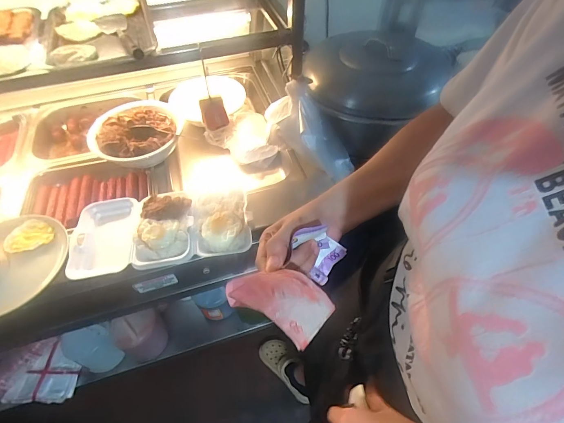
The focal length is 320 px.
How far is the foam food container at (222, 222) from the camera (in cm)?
66.7
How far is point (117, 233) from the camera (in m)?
0.624
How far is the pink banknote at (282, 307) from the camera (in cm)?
28.6
